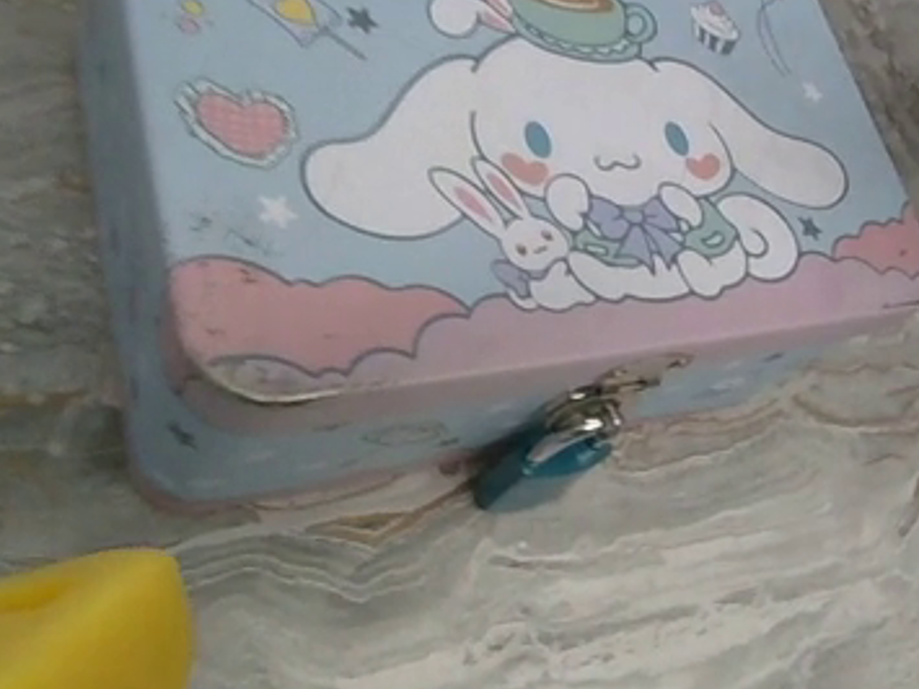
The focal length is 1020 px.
lateral gap from the fingertips to the light-blue cartoon tin seen at (493, 94) (inches; count left as positive) = 0.9
lateral gap from the fingertips to the tiny teal padlock seen at (547, 451) (inches; count left as positive) = 0.5
vertical TCP jog to the light-blue cartoon tin seen at (493, 94) in wrist frame (inches; count down as positive) = -0.3
the tiny teal padlock seen at (547, 451) offset from the fingertips along pointing direction (inches) = 4.2
forward reach from fingertips to the light-blue cartoon tin seen at (493, 94) (inches) = 4.7
